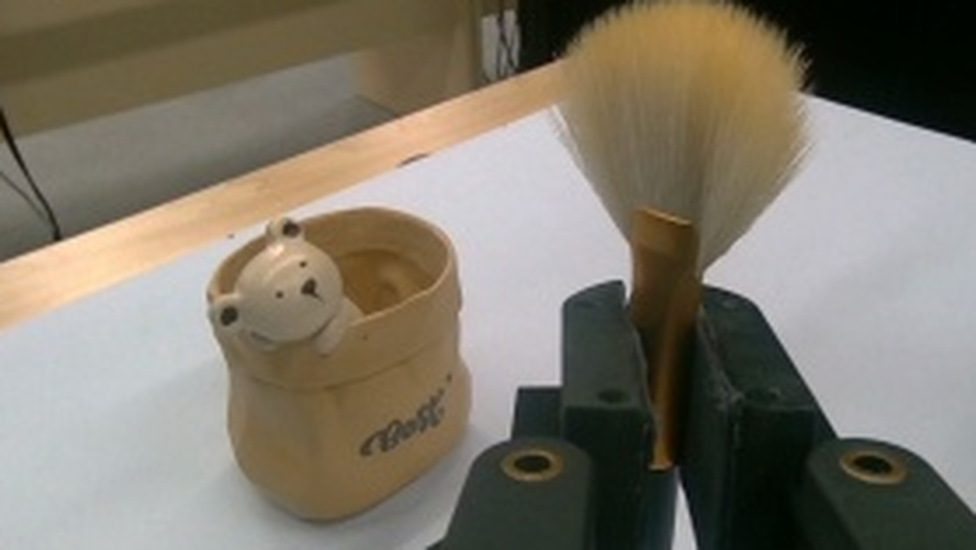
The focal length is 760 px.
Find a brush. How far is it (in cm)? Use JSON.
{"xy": [683, 124], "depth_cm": 9.2}
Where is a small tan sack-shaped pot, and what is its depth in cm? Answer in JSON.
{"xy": [337, 331], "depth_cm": 21.3}
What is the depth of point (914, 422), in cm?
30.1
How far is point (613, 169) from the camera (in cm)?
9.7
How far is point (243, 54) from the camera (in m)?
1.527
